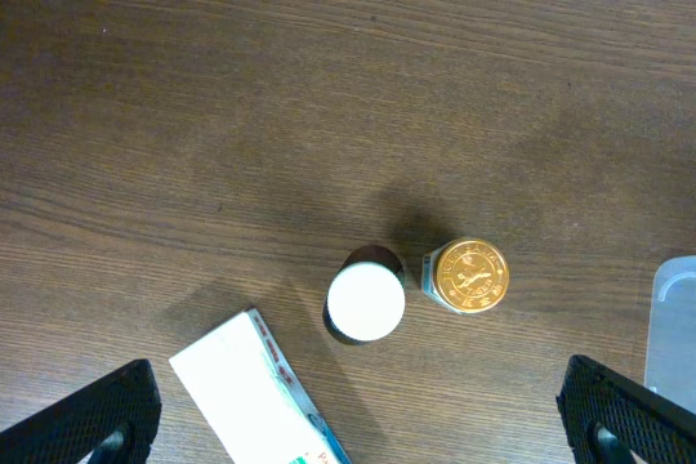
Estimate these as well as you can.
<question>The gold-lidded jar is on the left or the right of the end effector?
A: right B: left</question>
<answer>A</answer>
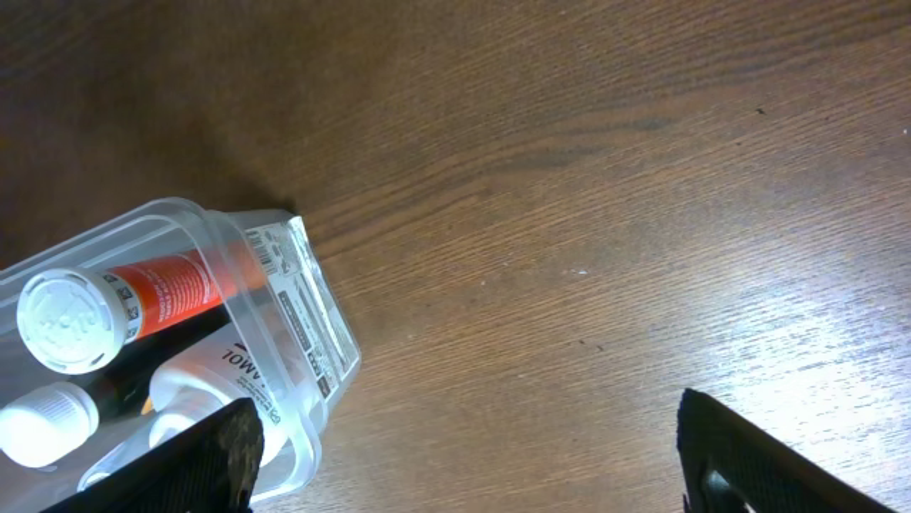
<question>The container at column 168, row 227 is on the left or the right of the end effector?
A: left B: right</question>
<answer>A</answer>
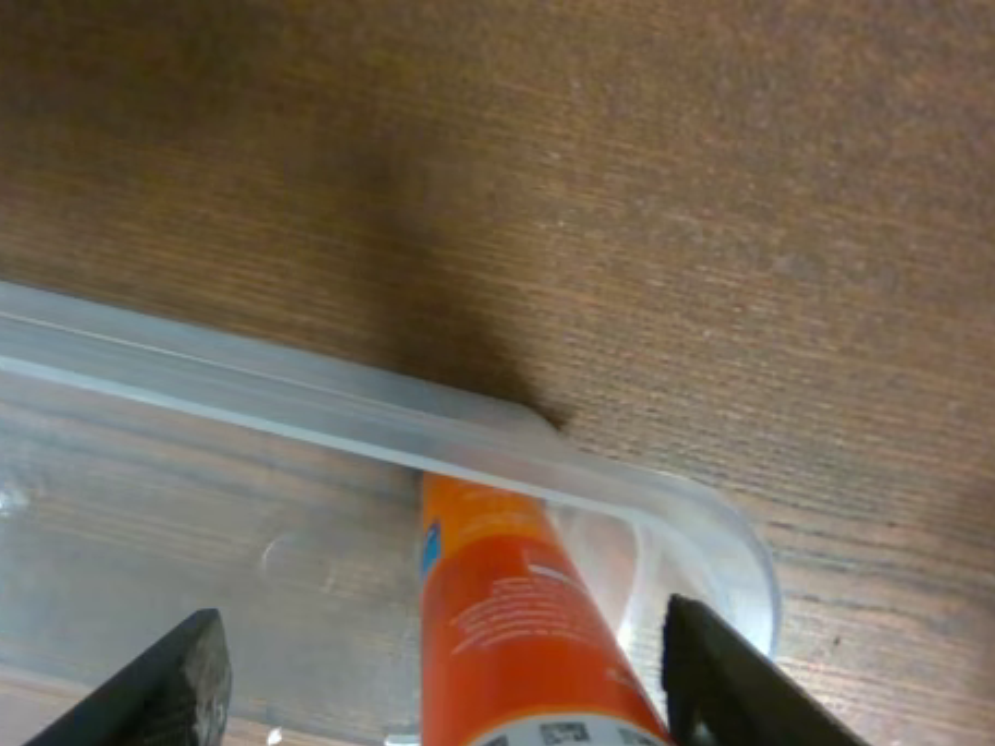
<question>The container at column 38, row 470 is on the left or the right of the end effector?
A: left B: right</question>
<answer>A</answer>
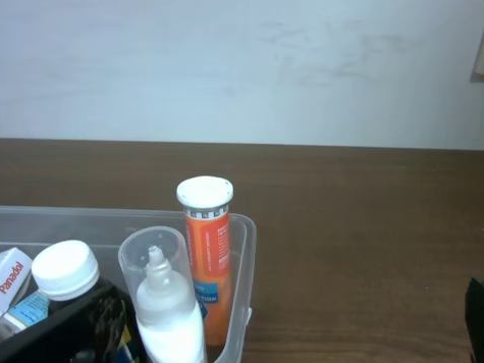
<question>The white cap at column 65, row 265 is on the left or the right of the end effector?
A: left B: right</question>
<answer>A</answer>
